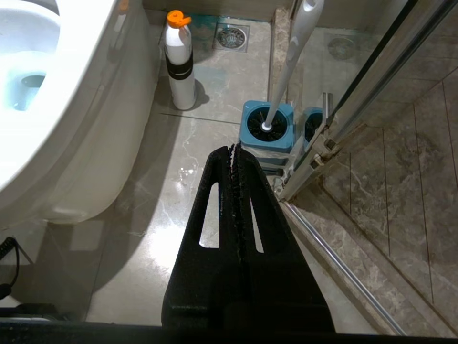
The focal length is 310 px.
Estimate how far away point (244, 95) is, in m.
0.83
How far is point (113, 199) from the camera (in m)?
0.73
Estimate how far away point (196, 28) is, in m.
0.92
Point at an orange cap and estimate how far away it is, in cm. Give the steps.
Location: (176, 20)
Endpoints: (167, 19), (191, 19)
Size in pixels = 191 − 167 = 24 px
Actual size ≈ 4.6 cm
Depth = focal length × actual size ÷ size in pixels = 310 × 4.6 ÷ 24 = 59.4 cm
